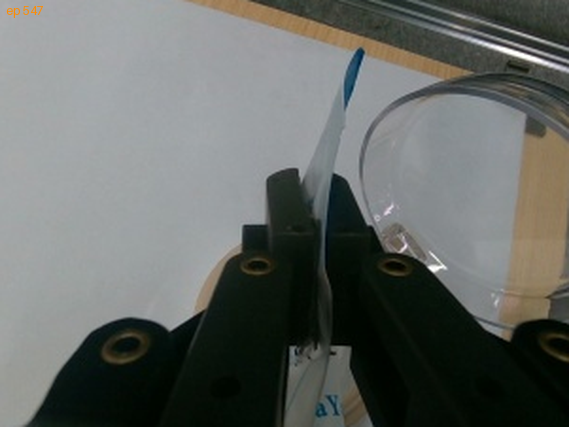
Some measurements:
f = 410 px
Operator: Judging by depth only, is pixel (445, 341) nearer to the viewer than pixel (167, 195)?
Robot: yes
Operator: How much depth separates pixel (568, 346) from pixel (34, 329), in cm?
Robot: approximately 16.6 cm
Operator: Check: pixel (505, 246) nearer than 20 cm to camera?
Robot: no
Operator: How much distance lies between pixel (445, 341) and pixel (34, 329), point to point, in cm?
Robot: approximately 24.3 cm
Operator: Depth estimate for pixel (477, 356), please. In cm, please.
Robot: approximately 5.8 cm
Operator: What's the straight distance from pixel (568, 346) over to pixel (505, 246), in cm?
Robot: approximately 24.6 cm
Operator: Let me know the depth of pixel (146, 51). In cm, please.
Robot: approximately 28.6 cm
